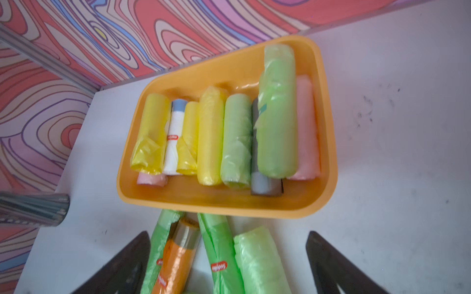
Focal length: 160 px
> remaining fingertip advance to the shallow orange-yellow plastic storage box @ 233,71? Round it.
About 28 centimetres.
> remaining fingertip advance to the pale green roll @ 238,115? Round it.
About 20 centimetres.
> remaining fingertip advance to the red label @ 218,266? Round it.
About 7 centimetres.
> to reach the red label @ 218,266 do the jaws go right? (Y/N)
N.
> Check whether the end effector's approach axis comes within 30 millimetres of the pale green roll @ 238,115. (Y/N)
Y.
